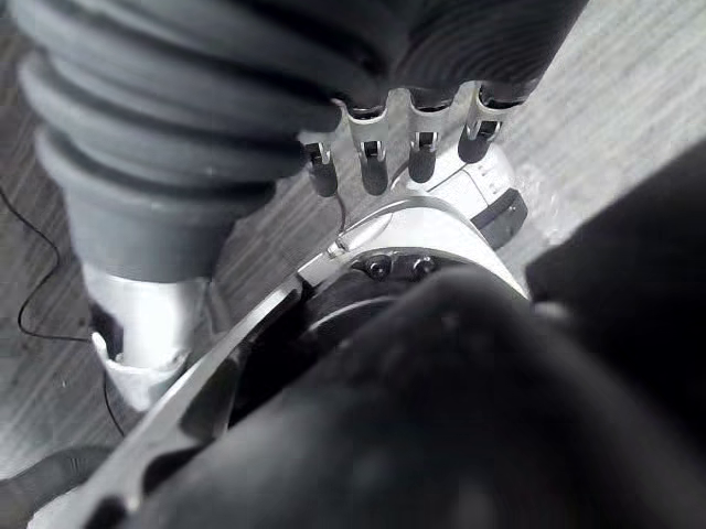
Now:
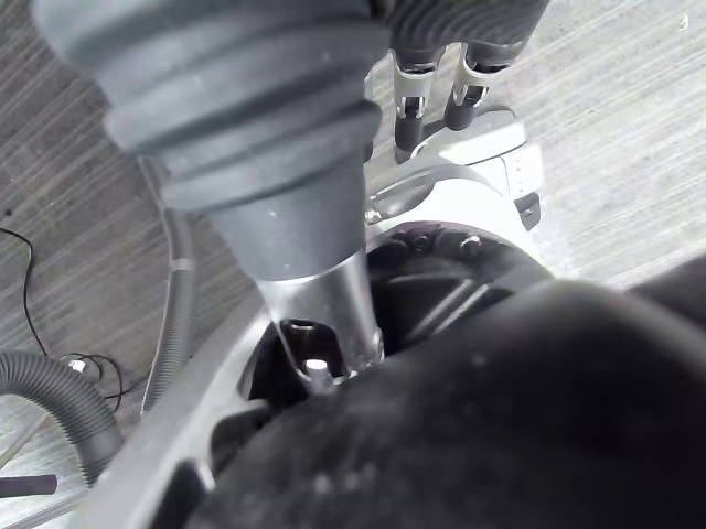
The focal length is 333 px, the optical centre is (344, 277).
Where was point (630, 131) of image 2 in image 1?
[622, 108]
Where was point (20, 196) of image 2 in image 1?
[86, 299]
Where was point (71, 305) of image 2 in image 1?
hidden
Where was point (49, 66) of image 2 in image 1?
hidden
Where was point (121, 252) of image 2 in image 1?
hidden
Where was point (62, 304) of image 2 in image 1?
hidden
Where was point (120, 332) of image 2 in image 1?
hidden
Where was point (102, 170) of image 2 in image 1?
hidden
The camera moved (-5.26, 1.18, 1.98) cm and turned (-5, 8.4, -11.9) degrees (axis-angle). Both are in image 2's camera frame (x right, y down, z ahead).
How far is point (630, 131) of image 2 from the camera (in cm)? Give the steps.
Same point in image 1: (622, 108)
Lens distortion: small
Corrected for the turn = (622, 108) rotated by (5, -8.4, 11.9) degrees = (585, 144)
Disparity in x = 585 - 630 = -45 px
Pixels from centre = 585 - 344 = 241 px
Depth = (focal length * move right - pixels from centre * move ahead) / disparity = (333 * (-5.26) - 241 * 1.98) / (-45) = (-1751.58 - 477.18) / (-45) = -2228.76 / (-45) = 49.5 cm
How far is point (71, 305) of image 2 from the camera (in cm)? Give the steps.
Same point in image 1: hidden, so can't triangulate
Depth ≈ 70.1 cm
